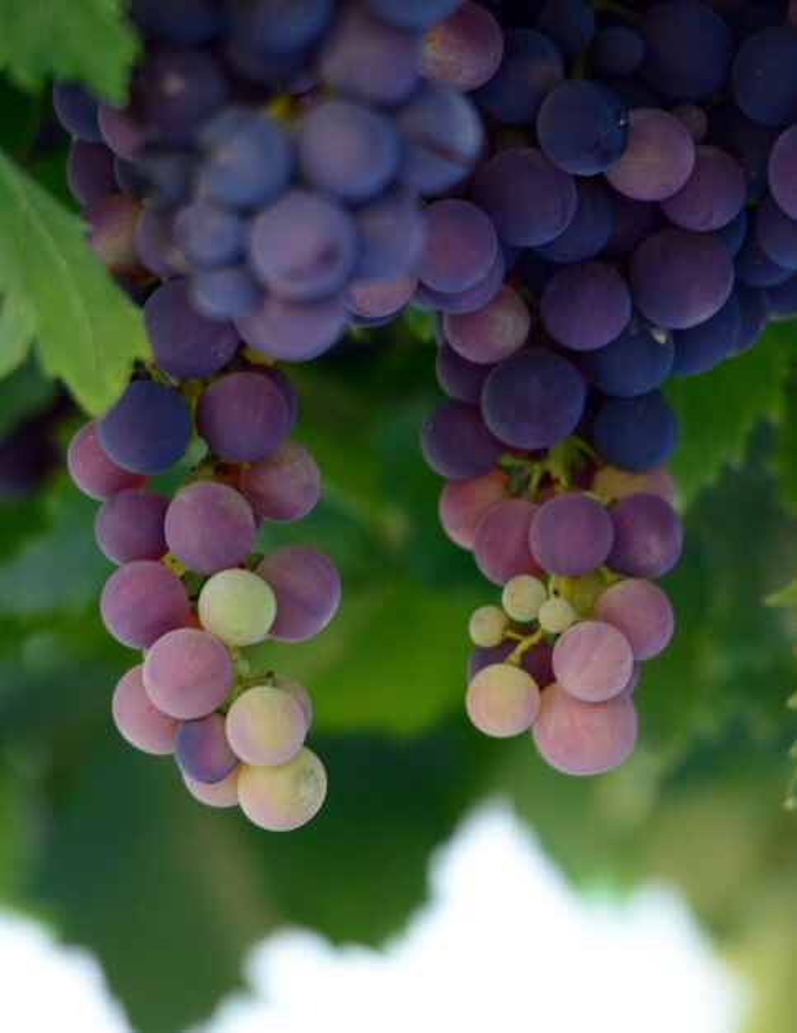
**Say which is physically larger, the pink grape cluster at pixel <213, 593> or the purple grape at pixel <583, 731>.**
the pink grape cluster

**Any idea how wide the pink grape cluster at pixel <213, 593> is? No need to be exact.**
4 centimeters

**Distance of the pink grape cluster at pixel <213, 593> from the lens? No need to be exact.**
41 centimeters

**i need the depth for the pale green grape at pixel <236, 608>
No need to be exact.**
41 centimeters

**Is the grape at pixel <304, 246> more than 3.1 centimeters in width? Write 1 for yes and 0 for no.**
0

**how far between the pale green grape at pixel <236, 608> and the purple grape at pixel <583, 731>
No need to be exact.**
6 centimeters

**Which object, the grape at pixel <304, 246> or the purple grape at pixel <583, 731>, has more distance to the camera?**
the purple grape

